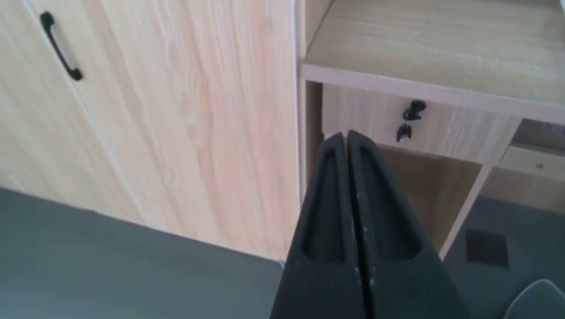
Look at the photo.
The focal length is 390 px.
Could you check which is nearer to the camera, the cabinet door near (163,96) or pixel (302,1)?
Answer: Pixel (302,1).
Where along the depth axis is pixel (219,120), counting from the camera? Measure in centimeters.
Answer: 67.0 centimeters.
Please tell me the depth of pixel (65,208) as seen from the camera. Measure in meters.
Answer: 1.151 meters.
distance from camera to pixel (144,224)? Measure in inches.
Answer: 40.6 inches.
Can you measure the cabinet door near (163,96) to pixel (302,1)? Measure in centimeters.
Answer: 29.2 centimeters.
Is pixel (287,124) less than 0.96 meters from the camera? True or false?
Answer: True.
